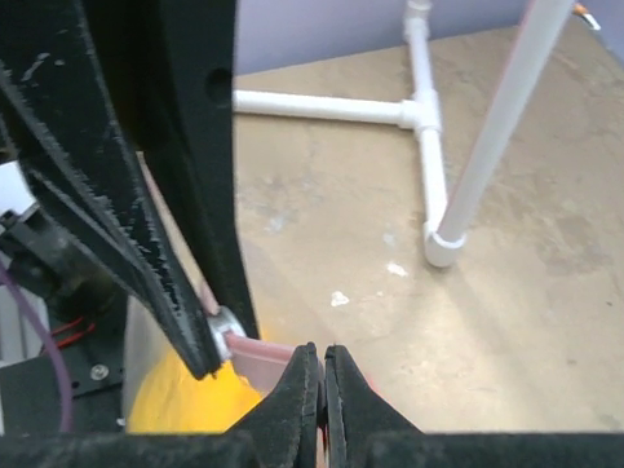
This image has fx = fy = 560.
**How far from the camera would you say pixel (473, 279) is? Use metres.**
Approximately 0.573 m.

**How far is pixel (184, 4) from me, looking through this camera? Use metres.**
I'd say 0.122 m.

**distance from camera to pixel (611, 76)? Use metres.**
About 0.769 m.

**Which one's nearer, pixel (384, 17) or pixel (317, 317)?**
Pixel (317, 317) is nearer the lens.

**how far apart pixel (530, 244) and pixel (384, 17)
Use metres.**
The distance is about 0.372 m.

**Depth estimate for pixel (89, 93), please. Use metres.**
The depth is 0.123 m.

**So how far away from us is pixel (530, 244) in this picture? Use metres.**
Looks like 0.603 m.

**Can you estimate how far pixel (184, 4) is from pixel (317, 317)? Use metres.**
The distance is about 0.439 m.

